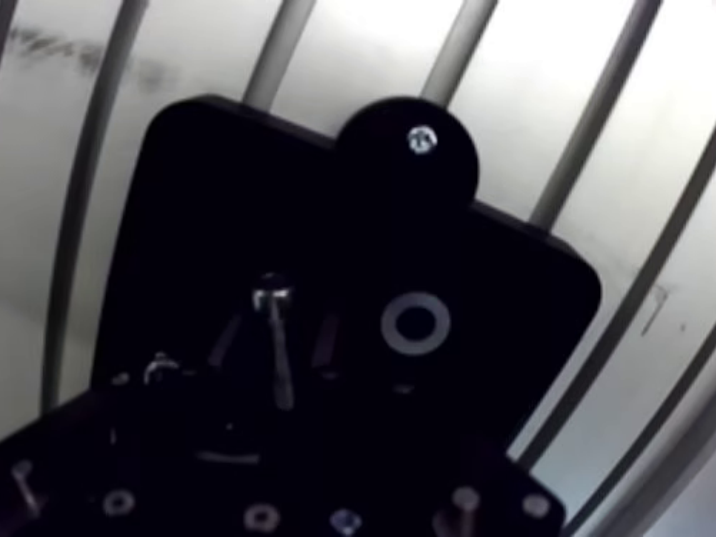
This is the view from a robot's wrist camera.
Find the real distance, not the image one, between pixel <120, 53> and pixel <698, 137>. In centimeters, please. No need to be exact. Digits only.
20
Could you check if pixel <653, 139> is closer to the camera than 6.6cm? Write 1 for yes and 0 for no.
0
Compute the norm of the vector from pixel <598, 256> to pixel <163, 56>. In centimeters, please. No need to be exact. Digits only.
16
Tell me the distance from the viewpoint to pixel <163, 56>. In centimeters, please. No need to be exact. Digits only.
15
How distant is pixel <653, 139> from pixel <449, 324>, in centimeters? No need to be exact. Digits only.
10
